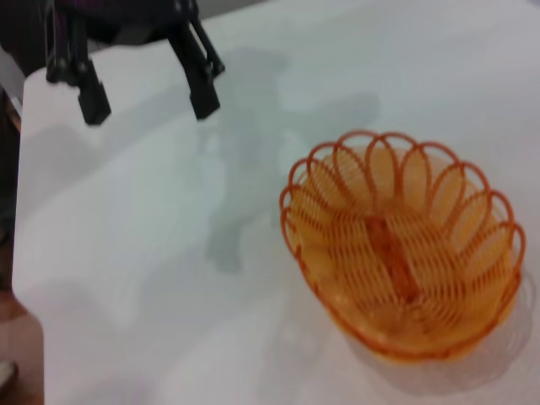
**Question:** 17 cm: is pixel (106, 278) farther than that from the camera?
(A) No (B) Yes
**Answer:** (B)

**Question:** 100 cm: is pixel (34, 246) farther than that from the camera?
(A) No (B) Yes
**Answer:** (A)

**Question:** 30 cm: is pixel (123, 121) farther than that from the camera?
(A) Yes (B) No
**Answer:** (A)

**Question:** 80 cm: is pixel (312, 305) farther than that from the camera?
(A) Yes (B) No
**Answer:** (B)

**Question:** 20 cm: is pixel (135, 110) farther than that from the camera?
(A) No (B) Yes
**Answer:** (B)

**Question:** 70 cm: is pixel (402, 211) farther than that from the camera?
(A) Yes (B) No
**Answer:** (B)

